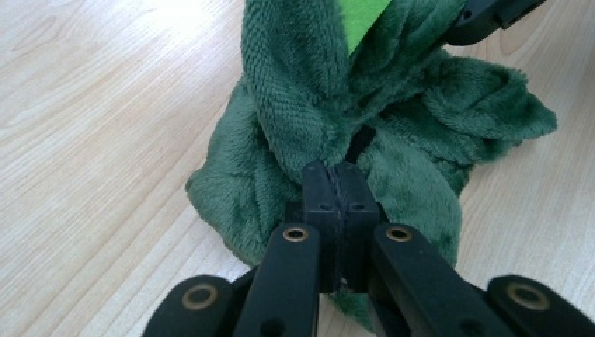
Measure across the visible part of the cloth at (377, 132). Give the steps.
Actual size ≈ 15.2 cm
Opposite edges: (214, 132), (547, 132)
Size in the image = 547 - 214 = 333 px
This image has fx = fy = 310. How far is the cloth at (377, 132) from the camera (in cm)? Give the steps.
Distance = focal length * actual size / size in the image = 310 * 15.2 / 333 = 14.2 cm
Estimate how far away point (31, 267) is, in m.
0.15
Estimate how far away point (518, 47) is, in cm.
20.0
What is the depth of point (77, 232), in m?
0.15
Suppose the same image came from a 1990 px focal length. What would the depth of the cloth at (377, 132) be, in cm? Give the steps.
Distance = focal length * actual size / size in the image = 1990 * 15.2 / 333 = 90.8 cm
